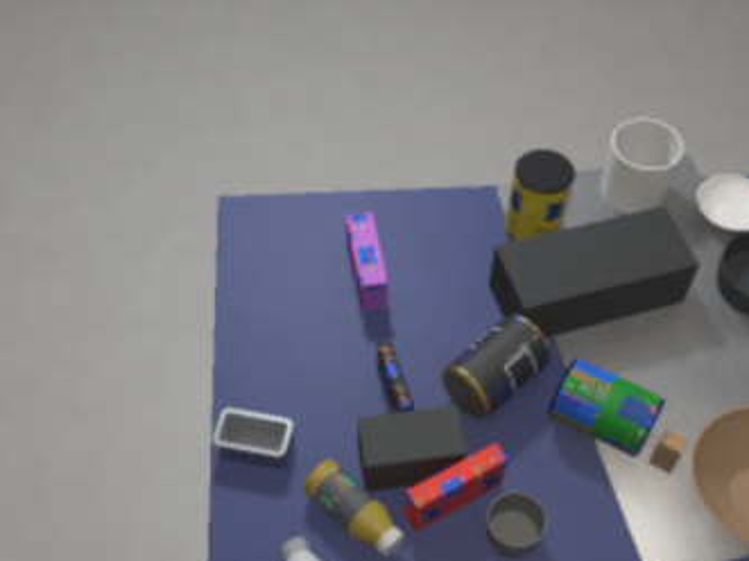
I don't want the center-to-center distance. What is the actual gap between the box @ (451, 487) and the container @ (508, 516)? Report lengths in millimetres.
Approx. 24 millimeters
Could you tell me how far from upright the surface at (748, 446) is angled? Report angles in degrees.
Approx. 54°
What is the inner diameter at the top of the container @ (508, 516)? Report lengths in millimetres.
Approx. 59 millimeters
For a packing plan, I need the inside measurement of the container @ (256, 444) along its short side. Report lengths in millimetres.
Approx. 37 millimeters
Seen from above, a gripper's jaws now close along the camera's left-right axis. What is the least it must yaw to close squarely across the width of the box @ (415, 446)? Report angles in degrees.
Approx. 81°
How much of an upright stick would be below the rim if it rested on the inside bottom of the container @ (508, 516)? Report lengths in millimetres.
Approx. 39 millimeters
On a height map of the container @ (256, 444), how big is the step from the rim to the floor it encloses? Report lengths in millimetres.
Approx. 29 millimeters
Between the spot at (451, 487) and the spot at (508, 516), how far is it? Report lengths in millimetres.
Approx. 89 millimeters
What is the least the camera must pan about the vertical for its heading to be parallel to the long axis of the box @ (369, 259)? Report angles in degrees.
Approx. 11°
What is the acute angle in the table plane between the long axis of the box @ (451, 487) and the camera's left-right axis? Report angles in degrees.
Approx. 31°
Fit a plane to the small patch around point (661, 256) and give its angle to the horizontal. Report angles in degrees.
Approx. 0°
